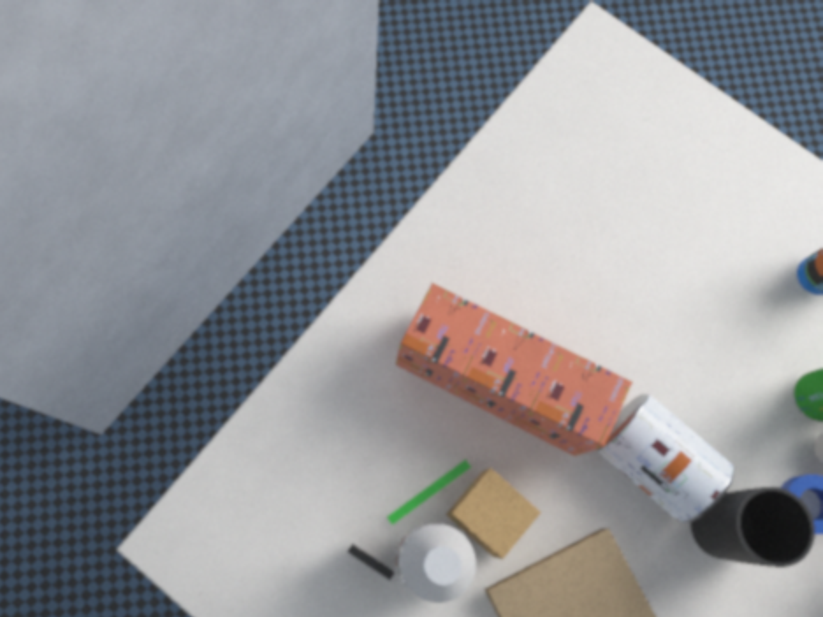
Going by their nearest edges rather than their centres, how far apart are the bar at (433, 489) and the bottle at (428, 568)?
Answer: Around 14 millimeters.
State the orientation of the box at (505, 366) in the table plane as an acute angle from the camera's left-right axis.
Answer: Around 27°.
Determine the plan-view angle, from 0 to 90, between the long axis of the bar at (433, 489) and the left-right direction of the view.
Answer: Around 36°.
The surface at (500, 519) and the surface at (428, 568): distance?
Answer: Around 122 millimeters.
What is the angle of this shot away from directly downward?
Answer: Around 16°.
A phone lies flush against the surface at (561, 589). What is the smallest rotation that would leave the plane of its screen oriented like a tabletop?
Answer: Around 0°.
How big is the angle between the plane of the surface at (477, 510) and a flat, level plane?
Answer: Around 0°.
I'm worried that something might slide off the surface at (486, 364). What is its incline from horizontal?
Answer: Around 0°.
